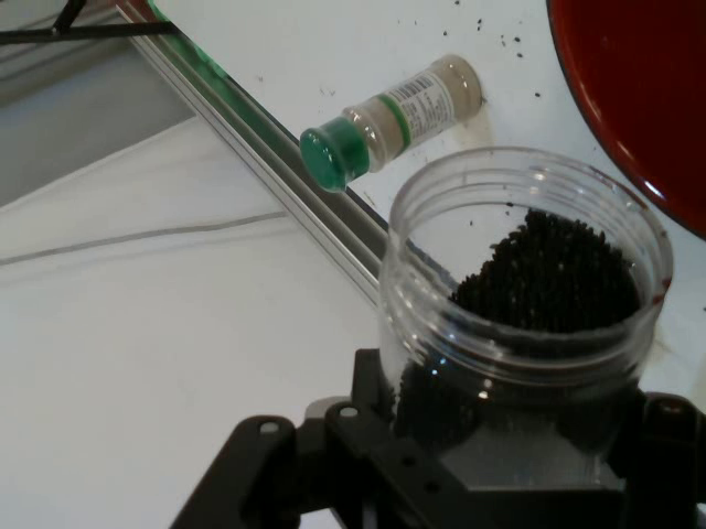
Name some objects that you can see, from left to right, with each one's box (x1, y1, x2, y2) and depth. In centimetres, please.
- spice bottle: [300, 55, 482, 192], 35.4 cm
- red plate: [547, 0, 706, 238], 23.3 cm

